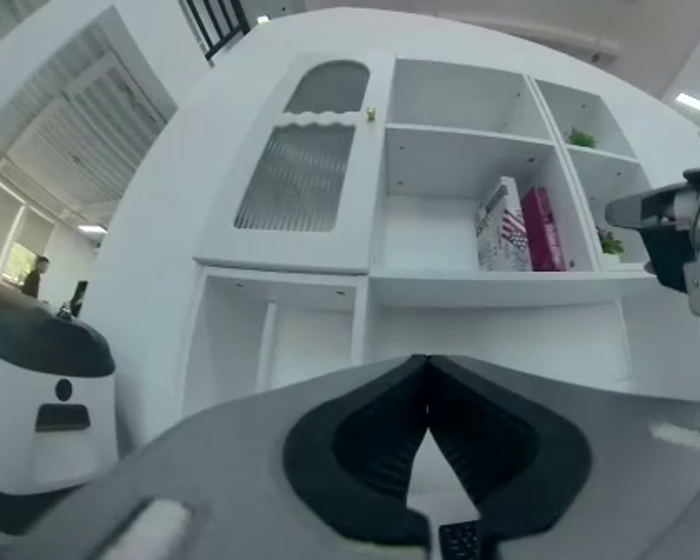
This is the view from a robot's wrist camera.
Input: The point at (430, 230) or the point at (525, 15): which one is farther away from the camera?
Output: point at (525, 15)
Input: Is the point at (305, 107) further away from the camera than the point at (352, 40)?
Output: Nope.
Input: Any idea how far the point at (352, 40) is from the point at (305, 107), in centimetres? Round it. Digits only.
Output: 127
